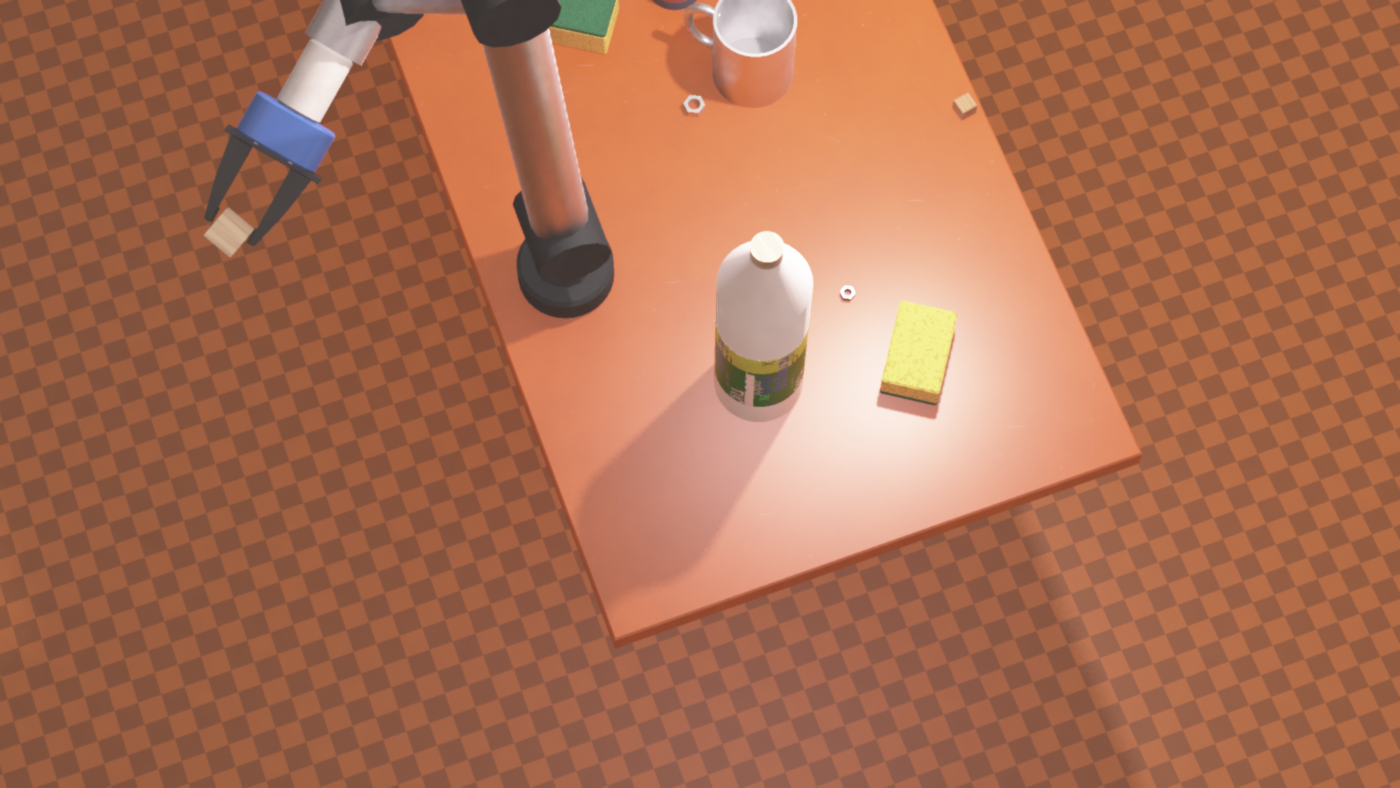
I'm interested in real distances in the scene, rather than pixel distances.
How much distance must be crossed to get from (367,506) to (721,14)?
1.013 metres

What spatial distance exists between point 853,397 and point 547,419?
302 mm

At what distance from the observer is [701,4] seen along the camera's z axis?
2.782 metres

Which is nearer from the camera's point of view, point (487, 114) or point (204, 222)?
point (487, 114)

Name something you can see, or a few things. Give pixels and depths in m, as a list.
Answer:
- nut [692, 111]: 2.829 m
- block [229, 232]: 2.424 m

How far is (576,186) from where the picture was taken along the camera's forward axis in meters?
2.553

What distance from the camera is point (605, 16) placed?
2836 mm

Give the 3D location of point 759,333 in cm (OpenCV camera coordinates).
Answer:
(5.4, -5.5, 250.9)

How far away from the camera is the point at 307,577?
349.2 centimetres

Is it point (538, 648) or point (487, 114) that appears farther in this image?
point (538, 648)

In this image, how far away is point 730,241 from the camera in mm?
2785

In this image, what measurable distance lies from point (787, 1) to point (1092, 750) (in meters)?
1.128

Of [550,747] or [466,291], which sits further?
[466,291]

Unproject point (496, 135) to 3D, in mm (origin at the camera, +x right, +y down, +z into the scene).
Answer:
(-209, -265, 2829)

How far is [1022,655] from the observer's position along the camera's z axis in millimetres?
3458

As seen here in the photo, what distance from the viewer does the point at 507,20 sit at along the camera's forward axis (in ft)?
7.208

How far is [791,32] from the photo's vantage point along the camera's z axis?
2.753 metres

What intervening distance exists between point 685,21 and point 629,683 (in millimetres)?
975
